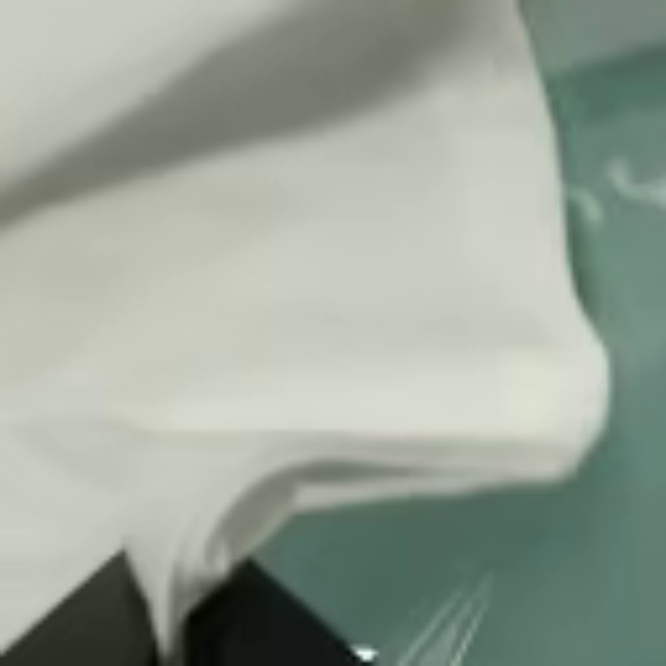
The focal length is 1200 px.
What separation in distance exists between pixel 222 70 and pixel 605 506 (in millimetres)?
107

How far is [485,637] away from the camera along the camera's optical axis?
0.249 m

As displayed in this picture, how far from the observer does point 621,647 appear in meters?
0.237

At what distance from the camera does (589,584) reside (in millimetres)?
235

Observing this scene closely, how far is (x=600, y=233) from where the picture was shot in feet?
0.694

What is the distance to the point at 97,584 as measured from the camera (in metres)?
0.165

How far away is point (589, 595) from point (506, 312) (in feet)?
0.187

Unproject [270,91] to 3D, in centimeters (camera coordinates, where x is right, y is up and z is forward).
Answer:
(-1.2, 4.5, 22.6)

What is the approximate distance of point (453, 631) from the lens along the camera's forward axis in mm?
252

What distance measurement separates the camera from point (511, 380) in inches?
8.99

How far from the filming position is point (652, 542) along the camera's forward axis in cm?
22.7

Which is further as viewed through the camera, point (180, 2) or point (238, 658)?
point (180, 2)

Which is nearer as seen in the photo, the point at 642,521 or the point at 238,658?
the point at 238,658

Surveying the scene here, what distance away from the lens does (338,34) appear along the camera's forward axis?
0.709ft

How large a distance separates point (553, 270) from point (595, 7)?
0.046 m

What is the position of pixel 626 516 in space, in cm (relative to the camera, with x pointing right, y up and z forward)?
(5.2, -3.3, 22.7)

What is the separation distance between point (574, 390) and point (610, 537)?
0.096ft

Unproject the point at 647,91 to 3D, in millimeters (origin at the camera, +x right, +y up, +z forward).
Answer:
(49, 38, 199)
